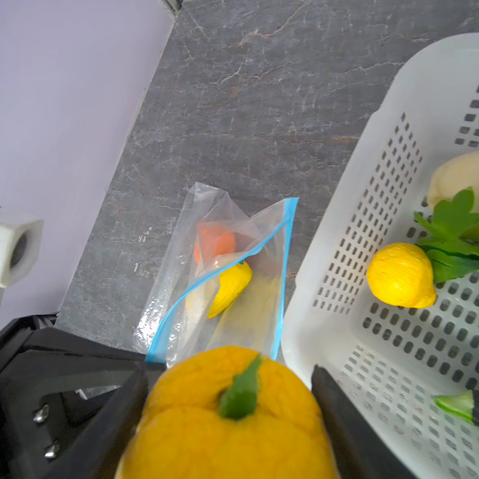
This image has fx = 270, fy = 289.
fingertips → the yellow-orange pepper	3.1 centimeters
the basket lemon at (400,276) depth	22.3 centimeters
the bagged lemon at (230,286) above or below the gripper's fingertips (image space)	above
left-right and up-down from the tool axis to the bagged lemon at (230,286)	right: 0.6 centimeters / down: 10.2 centimeters
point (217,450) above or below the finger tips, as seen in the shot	below
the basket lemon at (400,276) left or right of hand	right
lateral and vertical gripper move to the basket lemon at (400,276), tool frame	right: 14.5 centimeters / down: 4.4 centimeters
